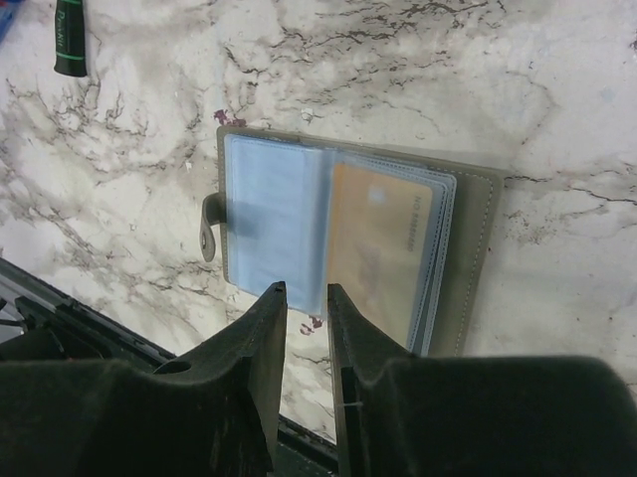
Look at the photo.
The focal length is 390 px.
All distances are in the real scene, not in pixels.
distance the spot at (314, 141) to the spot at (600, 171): 12.4 cm
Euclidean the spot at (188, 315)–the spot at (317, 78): 21.5 cm
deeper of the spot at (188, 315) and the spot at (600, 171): The spot at (188, 315)
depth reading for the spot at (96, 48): 27.2 cm
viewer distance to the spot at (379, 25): 16.7 cm
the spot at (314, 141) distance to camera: 19.9 cm
